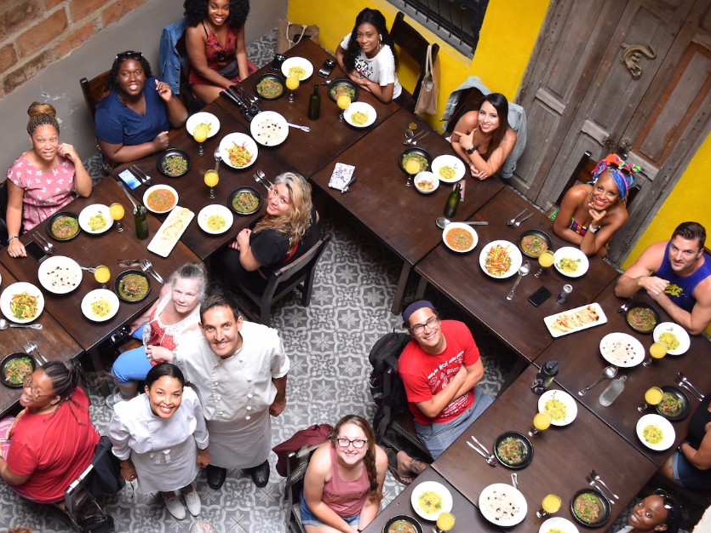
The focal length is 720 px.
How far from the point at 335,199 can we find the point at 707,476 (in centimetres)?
295

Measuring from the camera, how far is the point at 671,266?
16.3 ft

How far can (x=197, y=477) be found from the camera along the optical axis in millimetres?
4836

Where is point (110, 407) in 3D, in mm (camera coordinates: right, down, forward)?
(-1768, 1017, 5103)

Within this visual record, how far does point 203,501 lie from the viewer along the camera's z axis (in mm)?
4786

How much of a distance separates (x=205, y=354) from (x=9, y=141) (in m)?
2.97

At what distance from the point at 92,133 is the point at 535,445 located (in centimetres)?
447

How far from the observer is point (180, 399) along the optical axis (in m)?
3.66

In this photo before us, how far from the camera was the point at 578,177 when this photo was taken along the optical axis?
18.5 ft

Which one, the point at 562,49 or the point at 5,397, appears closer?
the point at 5,397

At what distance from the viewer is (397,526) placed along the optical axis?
13.1 ft

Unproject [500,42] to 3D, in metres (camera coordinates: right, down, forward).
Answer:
(1.13, -1.76, 5.79)

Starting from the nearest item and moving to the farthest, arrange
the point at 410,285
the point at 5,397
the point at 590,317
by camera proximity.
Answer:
the point at 5,397, the point at 590,317, the point at 410,285

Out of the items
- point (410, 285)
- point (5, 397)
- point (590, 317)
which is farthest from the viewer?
point (410, 285)

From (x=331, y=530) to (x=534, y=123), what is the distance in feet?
12.0

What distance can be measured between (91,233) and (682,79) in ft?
13.4

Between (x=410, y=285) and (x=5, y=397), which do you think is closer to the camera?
(x=5, y=397)

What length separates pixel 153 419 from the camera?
12.2 ft

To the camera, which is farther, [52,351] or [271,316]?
[271,316]

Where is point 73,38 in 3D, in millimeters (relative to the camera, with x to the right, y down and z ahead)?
(-2235, -1809, 5593)

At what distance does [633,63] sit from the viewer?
514 cm

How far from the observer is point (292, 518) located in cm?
439

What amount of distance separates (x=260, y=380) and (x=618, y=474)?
2158 mm
